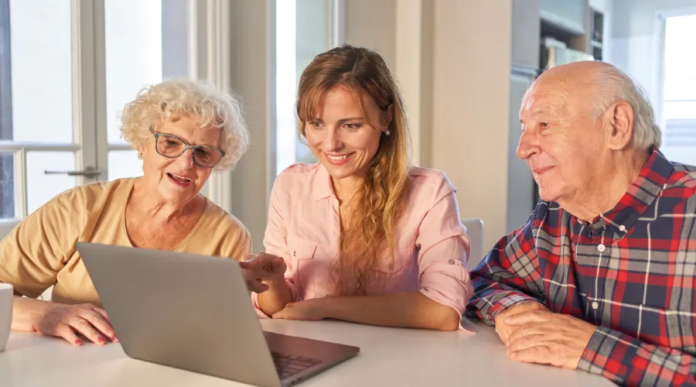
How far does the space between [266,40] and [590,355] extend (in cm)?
250

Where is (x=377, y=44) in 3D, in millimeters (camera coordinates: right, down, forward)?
(183, -939, 4141)

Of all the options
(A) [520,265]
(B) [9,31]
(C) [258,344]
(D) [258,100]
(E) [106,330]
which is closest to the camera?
(C) [258,344]

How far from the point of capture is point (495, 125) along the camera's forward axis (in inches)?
162

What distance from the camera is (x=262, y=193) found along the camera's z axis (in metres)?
3.30

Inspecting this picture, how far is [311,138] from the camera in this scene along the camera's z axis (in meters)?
1.65

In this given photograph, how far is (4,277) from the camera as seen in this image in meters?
1.62

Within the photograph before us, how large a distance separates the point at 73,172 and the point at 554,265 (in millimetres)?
1954

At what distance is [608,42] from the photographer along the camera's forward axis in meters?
5.98

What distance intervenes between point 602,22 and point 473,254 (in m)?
4.21

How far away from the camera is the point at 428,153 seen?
441 cm

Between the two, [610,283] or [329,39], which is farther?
[329,39]

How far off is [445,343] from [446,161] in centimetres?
322

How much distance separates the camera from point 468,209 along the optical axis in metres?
4.32

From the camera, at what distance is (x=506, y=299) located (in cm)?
135

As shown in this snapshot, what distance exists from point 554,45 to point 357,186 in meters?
3.21

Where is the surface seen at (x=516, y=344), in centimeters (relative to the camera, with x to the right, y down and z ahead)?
(29, 26, 114)

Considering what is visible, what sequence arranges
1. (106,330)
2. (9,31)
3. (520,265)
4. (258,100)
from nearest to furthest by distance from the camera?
(106,330), (520,265), (9,31), (258,100)

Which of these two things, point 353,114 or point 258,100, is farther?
point 258,100

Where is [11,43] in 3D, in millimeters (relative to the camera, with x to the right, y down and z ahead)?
(-1236, -550, 2414)

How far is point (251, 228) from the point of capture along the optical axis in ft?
10.8

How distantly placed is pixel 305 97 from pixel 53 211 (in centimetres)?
71

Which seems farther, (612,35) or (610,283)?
(612,35)
